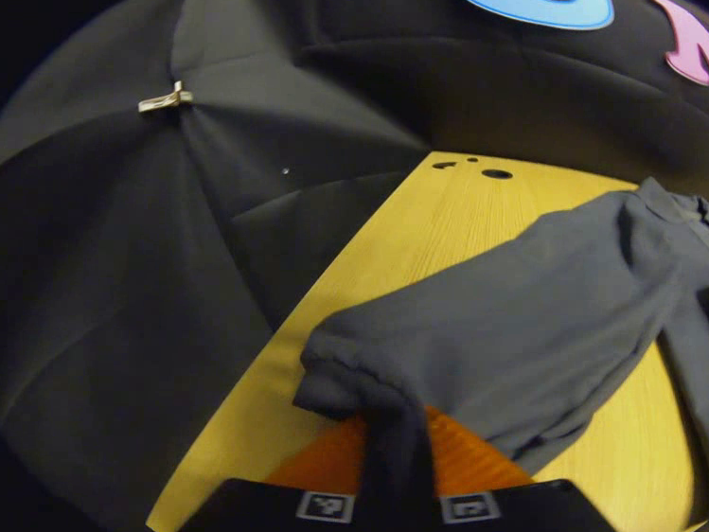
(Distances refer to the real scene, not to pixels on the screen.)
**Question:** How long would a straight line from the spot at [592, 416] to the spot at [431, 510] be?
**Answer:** Around 0.128 metres

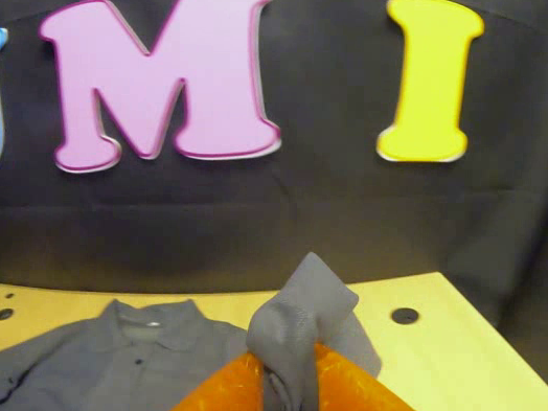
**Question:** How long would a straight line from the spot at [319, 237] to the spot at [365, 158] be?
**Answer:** Around 0.179 metres

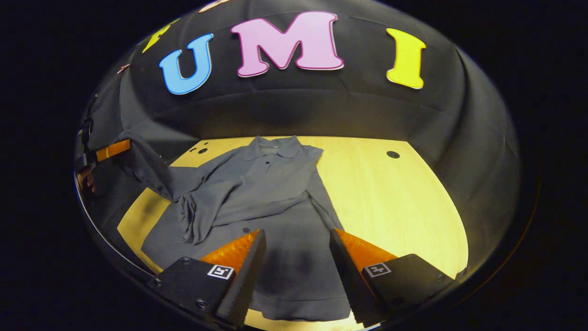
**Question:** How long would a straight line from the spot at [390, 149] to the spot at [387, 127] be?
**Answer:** Around 0.111 metres

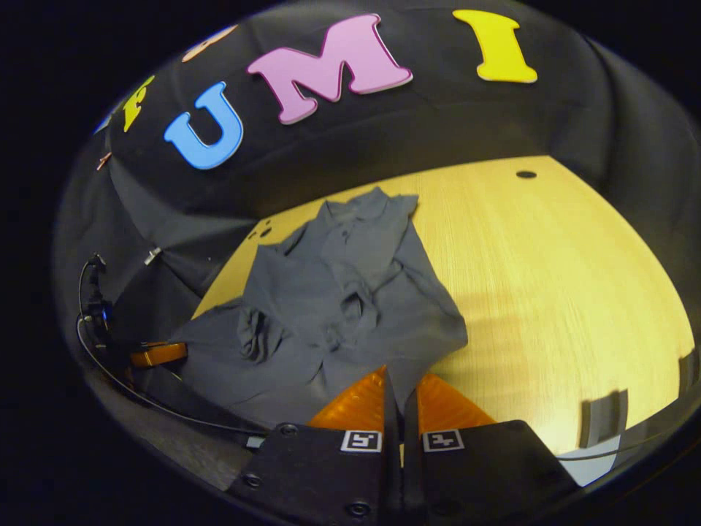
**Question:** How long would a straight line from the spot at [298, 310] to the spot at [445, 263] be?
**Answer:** Around 0.268 metres

